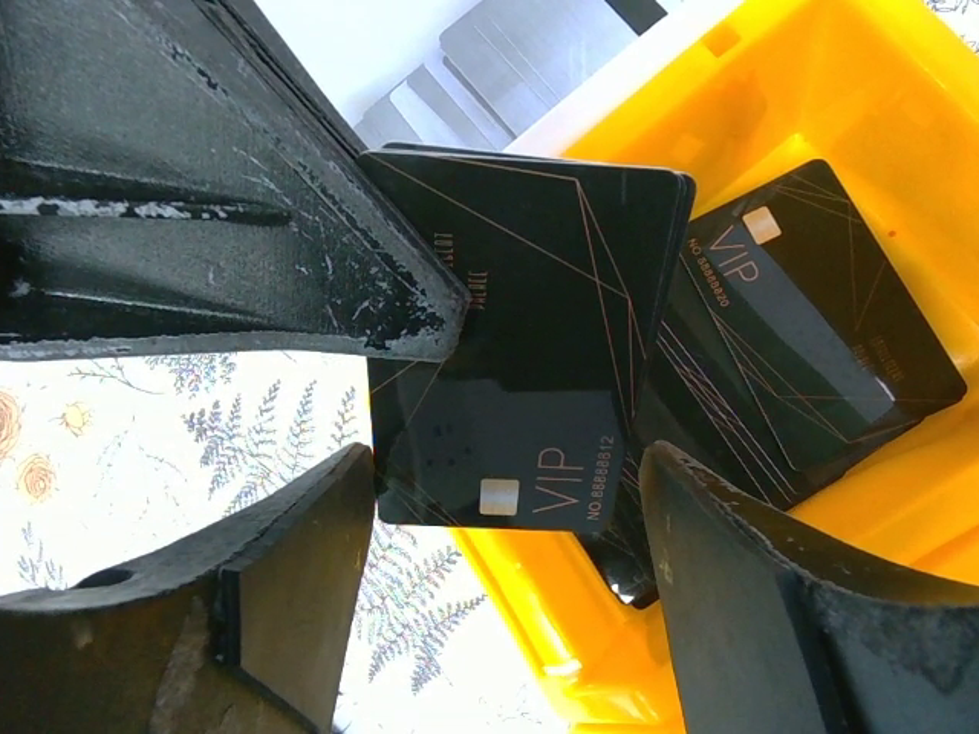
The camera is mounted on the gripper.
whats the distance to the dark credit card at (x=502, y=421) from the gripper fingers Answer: Estimated at 19 millimeters.
